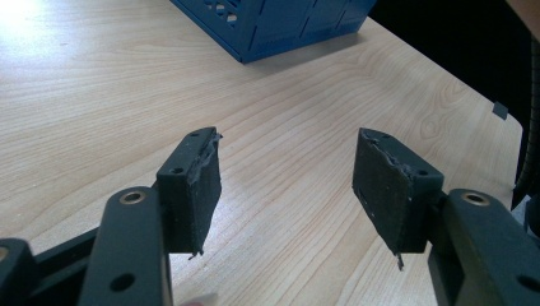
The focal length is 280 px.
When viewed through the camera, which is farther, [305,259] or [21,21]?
[21,21]

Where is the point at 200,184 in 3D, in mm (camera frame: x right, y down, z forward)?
(-21, 10, 85)

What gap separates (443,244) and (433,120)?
0.979 ft

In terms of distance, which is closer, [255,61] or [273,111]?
[273,111]

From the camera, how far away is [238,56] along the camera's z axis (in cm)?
26.9

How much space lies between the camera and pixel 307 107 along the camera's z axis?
0.855ft

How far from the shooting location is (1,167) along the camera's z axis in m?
0.143

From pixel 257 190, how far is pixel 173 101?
0.314ft

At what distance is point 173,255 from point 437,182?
0.411ft

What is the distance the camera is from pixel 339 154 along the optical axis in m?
0.234

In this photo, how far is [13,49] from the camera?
19.3 cm

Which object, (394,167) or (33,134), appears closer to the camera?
(394,167)

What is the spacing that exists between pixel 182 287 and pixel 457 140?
323mm

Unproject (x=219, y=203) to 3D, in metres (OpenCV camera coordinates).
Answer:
(-0.031, 0.031, 0.170)

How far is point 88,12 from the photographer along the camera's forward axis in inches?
9.62

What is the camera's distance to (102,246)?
0.059 meters

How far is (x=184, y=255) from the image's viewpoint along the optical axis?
0.474 feet
